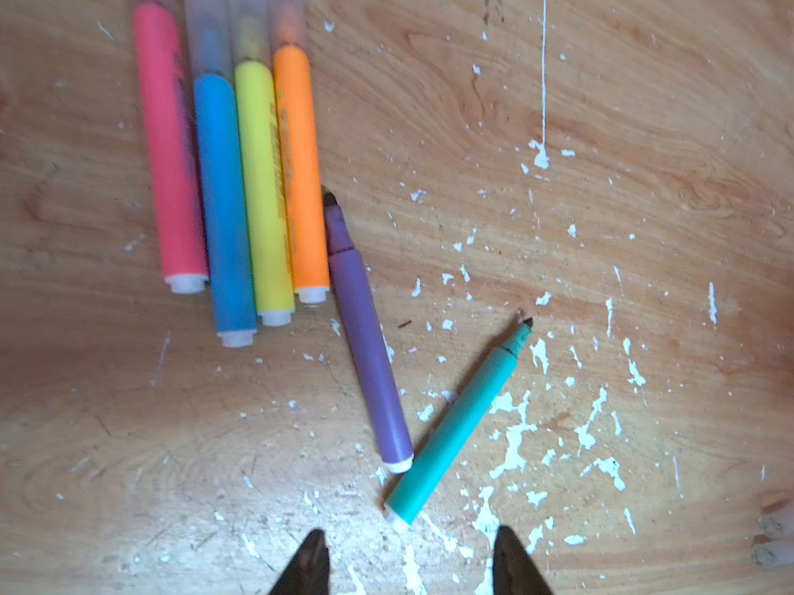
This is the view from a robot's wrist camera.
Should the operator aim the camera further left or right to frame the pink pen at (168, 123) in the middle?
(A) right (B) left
(B) left
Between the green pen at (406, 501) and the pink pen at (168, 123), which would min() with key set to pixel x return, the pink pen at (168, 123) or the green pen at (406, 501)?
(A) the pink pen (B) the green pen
(A) the pink pen
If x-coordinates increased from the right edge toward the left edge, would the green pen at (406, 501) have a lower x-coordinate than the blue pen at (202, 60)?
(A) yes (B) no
(A) yes
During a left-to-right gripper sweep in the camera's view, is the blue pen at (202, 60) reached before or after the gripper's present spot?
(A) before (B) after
(A) before
